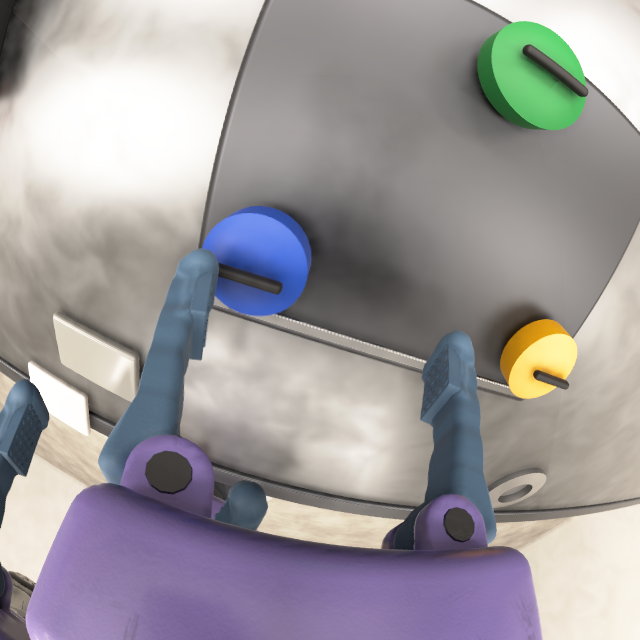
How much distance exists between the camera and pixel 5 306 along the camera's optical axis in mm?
223

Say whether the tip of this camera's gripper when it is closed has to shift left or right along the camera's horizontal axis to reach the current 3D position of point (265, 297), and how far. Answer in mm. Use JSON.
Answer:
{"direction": "left", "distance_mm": 29}

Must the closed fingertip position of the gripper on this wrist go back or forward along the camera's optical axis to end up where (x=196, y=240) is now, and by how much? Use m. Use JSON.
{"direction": "forward", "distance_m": 0.039}

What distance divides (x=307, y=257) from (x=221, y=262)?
0.039 meters

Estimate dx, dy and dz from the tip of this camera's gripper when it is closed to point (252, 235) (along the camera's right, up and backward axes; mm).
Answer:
(-33, 34, 8)

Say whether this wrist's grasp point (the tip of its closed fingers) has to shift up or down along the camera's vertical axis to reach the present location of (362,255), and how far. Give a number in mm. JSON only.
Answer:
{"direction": "up", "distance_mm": 32}

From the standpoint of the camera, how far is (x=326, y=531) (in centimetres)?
238.5

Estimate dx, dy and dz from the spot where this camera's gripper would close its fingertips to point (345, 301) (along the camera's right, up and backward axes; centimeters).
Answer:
(1.0, 0.9, -3.7)

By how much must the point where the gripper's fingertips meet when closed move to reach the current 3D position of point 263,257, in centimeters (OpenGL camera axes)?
(-2.9, 2.5, 0.5)

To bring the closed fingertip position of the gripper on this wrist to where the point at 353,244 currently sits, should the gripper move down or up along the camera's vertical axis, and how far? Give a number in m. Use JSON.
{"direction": "up", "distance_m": 0.037}

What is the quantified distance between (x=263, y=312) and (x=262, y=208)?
0.050 meters

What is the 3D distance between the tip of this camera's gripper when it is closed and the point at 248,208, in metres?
0.063

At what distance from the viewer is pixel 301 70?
11.1 cm

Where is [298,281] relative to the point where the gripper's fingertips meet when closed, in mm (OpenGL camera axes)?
(-14, 16, -5)

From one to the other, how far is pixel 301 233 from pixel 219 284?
4.5cm

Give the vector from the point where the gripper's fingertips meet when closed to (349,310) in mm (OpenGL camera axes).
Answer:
(12, 4, -40)

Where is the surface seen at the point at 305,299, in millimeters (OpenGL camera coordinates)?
(-8, 11, -175)

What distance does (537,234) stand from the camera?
0.140m

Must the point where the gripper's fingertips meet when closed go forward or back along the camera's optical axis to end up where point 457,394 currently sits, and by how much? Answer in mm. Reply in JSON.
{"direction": "back", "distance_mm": 33}

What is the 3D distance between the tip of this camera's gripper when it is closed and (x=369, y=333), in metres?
0.054
